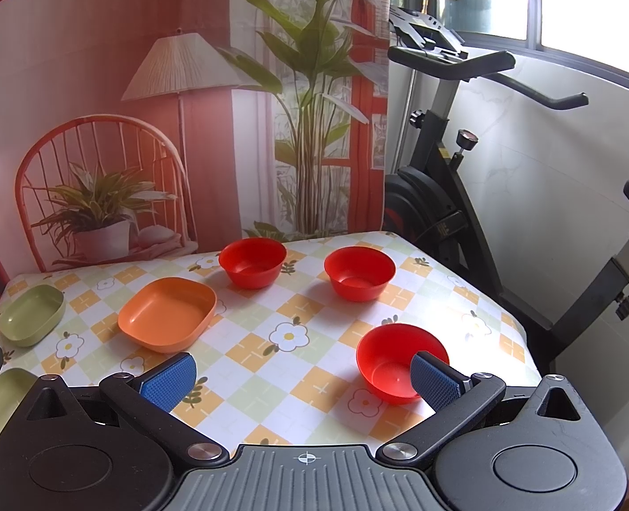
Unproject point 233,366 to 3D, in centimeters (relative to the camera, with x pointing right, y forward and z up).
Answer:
(-11.2, 43.1, -15.2)

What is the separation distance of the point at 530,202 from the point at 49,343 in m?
1.27

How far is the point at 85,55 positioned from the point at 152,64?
149mm

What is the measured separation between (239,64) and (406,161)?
71.3 cm

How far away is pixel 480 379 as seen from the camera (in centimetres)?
8.6

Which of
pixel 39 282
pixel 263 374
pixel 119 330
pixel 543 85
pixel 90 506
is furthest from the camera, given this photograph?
pixel 543 85

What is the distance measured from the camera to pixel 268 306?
539 mm

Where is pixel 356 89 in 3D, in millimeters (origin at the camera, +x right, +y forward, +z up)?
(105, 745, 413)

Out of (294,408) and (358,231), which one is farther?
(358,231)

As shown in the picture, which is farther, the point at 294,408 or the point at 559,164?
the point at 559,164

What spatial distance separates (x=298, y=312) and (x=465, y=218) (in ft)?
1.76

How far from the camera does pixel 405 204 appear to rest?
98.4 cm

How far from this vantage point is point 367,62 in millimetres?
717

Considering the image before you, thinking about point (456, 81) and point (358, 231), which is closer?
point (456, 81)

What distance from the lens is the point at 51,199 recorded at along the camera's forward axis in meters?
0.56

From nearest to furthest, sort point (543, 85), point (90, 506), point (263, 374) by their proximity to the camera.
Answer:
point (90, 506) < point (263, 374) < point (543, 85)

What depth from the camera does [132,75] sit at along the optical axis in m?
0.52

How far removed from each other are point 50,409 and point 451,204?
0.90 meters

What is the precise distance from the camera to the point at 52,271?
63.0cm

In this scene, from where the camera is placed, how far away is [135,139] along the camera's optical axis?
23.18 inches

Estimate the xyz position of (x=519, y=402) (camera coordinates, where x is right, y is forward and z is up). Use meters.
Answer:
(0.060, 0.076, -0.041)

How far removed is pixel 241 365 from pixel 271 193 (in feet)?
1.58

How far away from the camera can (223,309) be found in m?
0.53
